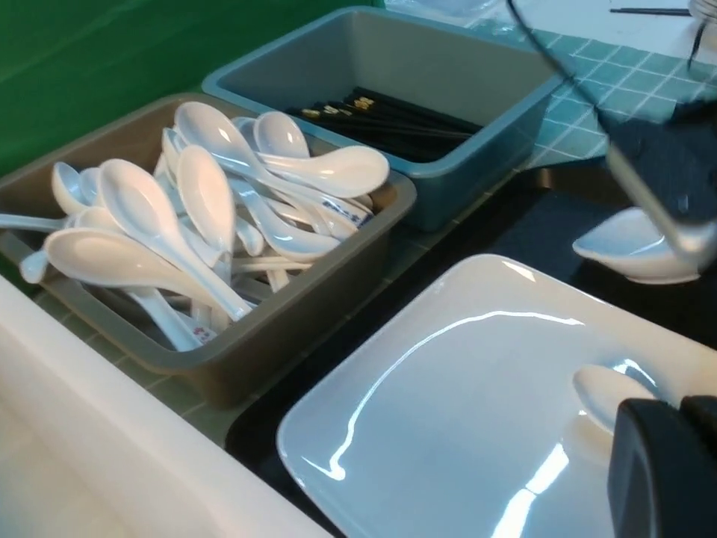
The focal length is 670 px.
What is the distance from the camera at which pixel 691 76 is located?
73.2cm

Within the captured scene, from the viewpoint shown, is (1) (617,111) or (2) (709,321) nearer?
(2) (709,321)

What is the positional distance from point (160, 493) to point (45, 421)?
149mm

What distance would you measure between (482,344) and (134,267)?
9.62 inches

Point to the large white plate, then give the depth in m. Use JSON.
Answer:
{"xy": [461, 404], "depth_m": 0.438}

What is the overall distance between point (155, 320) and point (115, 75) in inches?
11.13

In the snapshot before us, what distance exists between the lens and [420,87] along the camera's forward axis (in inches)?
29.05

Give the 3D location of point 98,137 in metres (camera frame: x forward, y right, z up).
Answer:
(0.611, -0.227, 0.115)

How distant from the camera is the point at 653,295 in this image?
1.624ft

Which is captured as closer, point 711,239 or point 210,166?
point 711,239

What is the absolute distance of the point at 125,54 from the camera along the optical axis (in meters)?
0.62

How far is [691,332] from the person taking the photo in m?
0.46

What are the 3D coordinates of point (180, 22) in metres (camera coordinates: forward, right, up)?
(0.647, -0.165, 0.229)

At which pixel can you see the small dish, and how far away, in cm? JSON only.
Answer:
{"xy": [623, 250], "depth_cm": 46.4}

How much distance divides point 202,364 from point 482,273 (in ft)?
0.72

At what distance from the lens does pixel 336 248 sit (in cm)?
45.4

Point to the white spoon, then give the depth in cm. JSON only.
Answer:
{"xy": [607, 388], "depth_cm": 42.5}

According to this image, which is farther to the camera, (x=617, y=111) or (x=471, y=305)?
(x=617, y=111)

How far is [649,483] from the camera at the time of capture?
90mm

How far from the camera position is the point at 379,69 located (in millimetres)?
768
